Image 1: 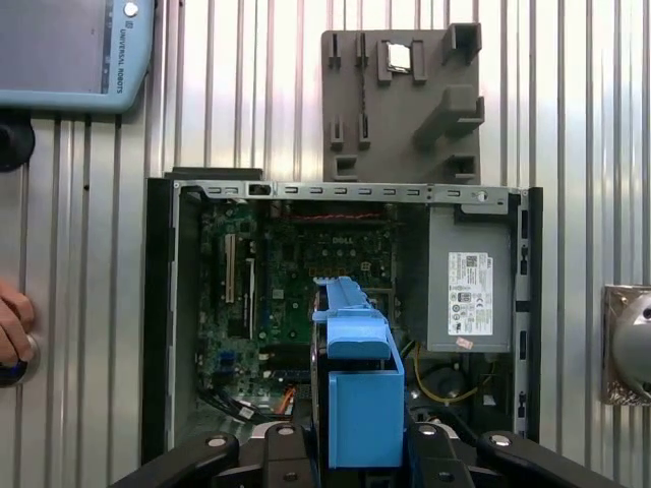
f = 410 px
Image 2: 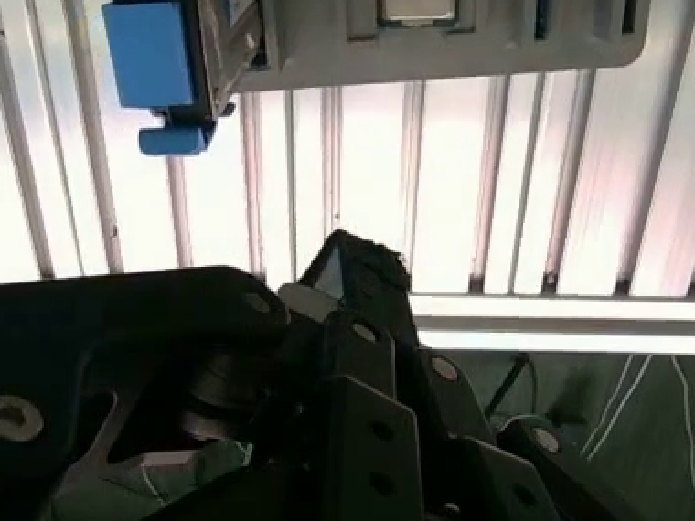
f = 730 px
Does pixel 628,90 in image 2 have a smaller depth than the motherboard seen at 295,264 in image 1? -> Yes.
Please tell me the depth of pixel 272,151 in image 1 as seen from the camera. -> 53.8 centimeters.
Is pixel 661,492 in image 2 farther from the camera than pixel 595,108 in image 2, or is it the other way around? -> Pixel 661,492 in image 2.
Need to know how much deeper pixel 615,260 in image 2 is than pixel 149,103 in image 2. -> 19.9 centimeters.
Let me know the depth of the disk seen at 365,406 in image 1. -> 10.9 centimeters.
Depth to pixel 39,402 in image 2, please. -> 7.4 centimeters.
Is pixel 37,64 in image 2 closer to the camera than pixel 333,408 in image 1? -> No.
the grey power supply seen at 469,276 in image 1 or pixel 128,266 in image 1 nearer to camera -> The grey power supply seen at 469,276 in image 1.
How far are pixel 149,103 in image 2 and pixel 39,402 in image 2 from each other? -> 13.8 centimeters.
